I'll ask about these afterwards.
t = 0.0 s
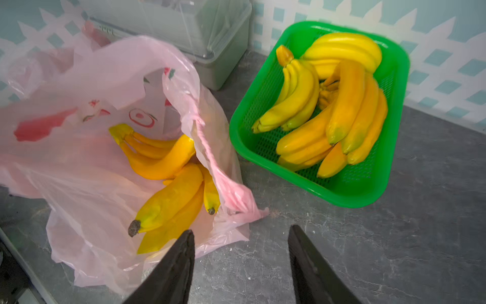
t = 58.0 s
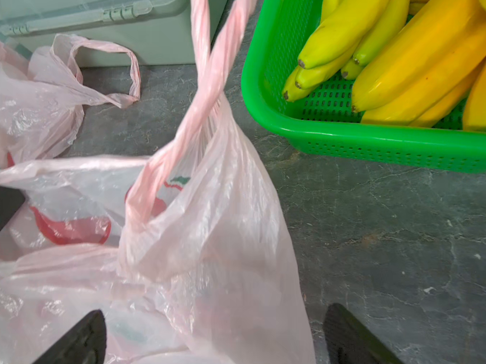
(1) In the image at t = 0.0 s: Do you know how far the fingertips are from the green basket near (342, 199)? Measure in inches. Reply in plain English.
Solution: Around 8.9 inches to the green basket near (342, 199).
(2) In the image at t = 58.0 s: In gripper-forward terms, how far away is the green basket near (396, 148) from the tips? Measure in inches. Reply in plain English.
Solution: 4.3 inches in the pointing direction.
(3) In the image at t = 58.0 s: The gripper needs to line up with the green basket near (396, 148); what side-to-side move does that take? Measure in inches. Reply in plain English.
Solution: For the green basket near (396, 148): 5.2 inches right.
